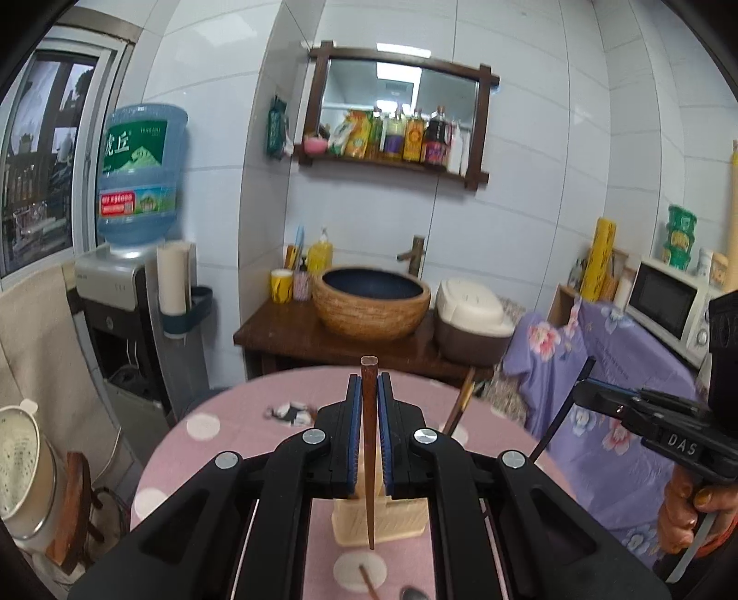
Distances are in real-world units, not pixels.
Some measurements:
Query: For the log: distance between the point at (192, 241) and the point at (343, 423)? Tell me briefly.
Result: 88.2 cm or so.
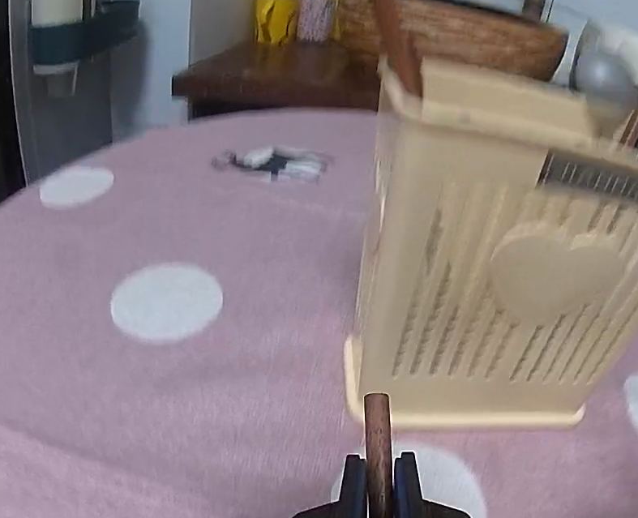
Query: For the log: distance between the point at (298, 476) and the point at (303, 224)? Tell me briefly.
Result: 20.9 cm or so.
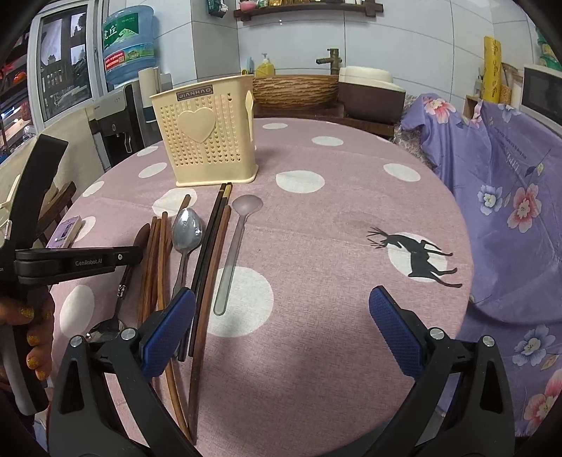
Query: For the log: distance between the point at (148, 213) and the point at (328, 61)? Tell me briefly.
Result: 99.2 cm or so.
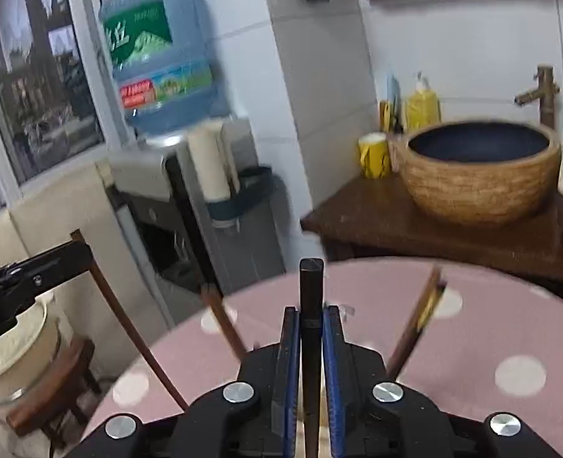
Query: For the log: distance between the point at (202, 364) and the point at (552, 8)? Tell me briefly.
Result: 111.0 cm or so.
